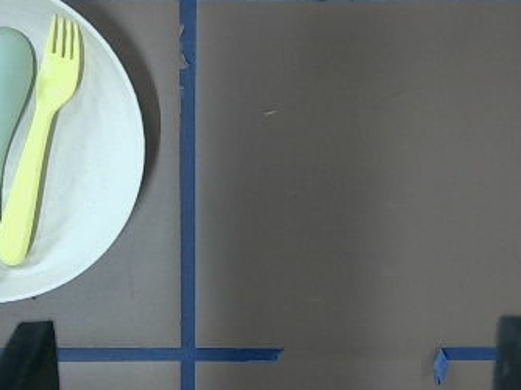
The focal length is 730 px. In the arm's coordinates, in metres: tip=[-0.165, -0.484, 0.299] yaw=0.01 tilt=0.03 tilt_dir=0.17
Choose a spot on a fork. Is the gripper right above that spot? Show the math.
Fork: pixel (41, 164)
Spot straight below the gripper: (239, 127)
Error right in the picture: about -0.121 m
Error up in the picture: about -0.020 m
Picture right, in the arm's axes = (cos(yaw), sin(yaw)) = (cos(0.01), sin(0.01)) = (1.000, 0.010)
Picture up, in the arm's axes = (-sin(yaw), cos(yaw)) = (-0.010, 1.000)
Move = error right * picture right + error up * picture up = -0.121 * (1.000, 0.010) + (-0.020) * (-0.010, 1.000) = (-0.121, -0.021) m
New position = tip + move = (-0.165, -0.484) + (-0.121, -0.021) = (-0.286, -0.505) m
Length of the move = sqrt((-0.121)^2 + (-0.021)^2) = 0.123 m
Lined up (within 0.02 m)? 0.123 >= 0.02, so no
